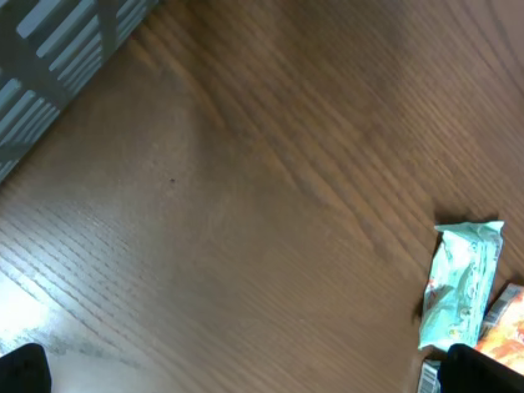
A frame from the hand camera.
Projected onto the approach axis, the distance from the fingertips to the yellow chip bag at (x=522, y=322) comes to 20.9 centimetres.
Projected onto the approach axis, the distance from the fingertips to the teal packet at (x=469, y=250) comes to 21.7 centimetres.
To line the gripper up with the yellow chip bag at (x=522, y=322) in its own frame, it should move 24.7 centimetres right and 15.9 centimetres down.
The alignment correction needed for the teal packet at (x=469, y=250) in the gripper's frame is 18.7 centimetres right and 9.1 centimetres down.
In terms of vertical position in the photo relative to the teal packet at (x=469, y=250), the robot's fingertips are further down.
